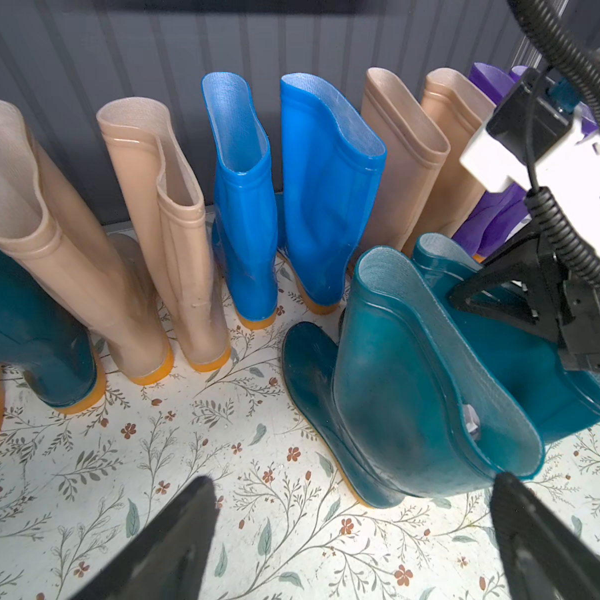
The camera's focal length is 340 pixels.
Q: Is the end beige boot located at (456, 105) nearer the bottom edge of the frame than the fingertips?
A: no
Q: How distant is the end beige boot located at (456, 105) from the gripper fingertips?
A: 43.9 centimetres
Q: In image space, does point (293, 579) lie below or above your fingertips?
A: below
